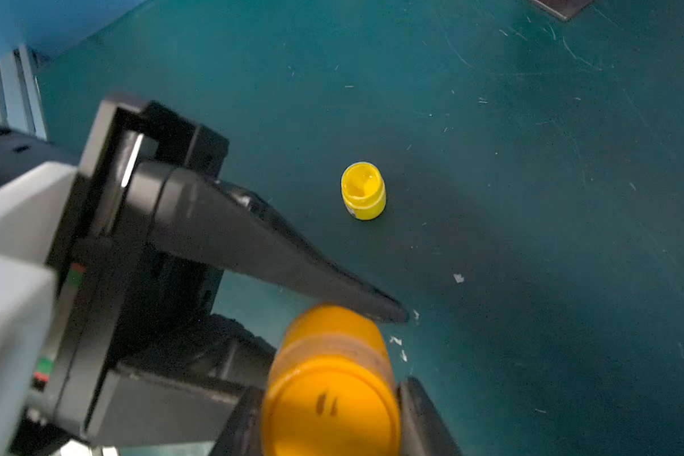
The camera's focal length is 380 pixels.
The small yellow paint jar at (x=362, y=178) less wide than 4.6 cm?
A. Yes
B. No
A
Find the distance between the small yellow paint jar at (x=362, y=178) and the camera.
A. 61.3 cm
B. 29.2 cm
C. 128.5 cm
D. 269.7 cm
B
